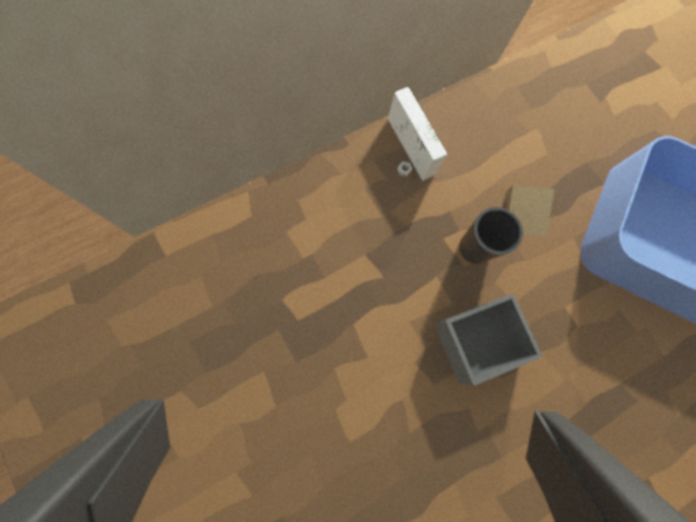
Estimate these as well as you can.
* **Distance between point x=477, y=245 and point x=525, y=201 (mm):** 105
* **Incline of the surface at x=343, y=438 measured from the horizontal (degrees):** 0
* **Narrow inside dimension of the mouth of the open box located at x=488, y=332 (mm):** 54
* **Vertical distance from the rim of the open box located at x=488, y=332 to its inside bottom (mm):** 40
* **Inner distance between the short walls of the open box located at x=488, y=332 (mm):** 63
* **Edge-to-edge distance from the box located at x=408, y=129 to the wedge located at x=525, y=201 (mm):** 81
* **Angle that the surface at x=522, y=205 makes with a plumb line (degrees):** 70
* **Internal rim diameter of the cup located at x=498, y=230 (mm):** 40
